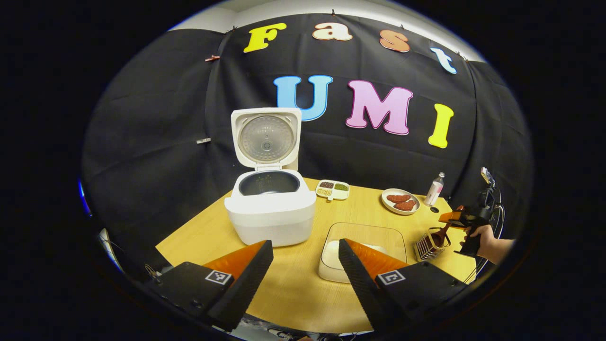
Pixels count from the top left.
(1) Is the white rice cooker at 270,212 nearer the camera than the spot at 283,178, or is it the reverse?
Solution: the white rice cooker at 270,212
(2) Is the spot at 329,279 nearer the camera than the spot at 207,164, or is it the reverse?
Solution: the spot at 329,279
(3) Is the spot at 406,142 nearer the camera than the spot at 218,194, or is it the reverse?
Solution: the spot at 406,142
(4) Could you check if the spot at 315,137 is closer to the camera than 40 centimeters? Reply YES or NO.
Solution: NO
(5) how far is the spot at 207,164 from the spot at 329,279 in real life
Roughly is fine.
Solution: 107 centimeters
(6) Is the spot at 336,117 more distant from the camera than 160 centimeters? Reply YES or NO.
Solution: NO
